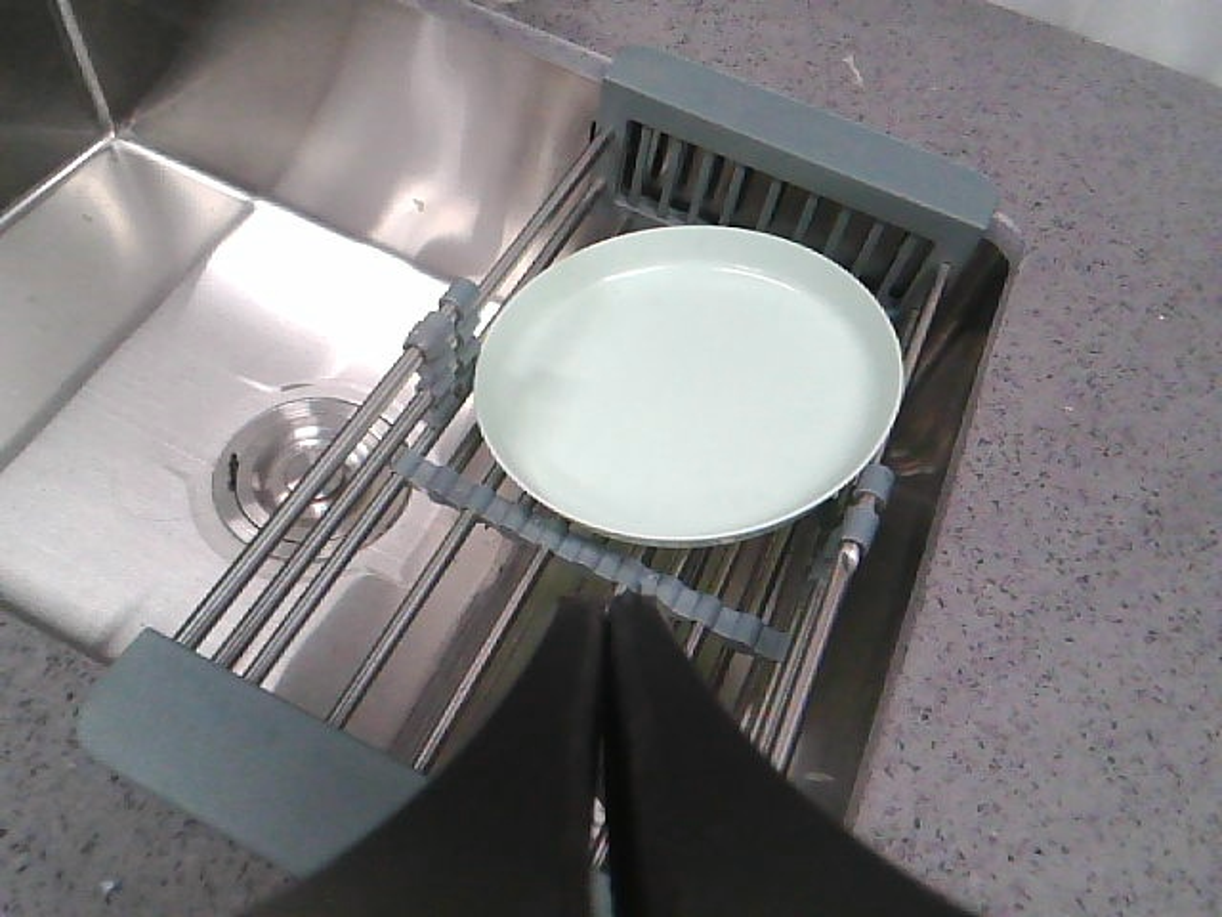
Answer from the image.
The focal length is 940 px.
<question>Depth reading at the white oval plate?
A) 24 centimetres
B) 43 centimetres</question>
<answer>B</answer>
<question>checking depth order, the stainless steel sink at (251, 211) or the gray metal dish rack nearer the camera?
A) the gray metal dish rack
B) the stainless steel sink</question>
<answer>A</answer>
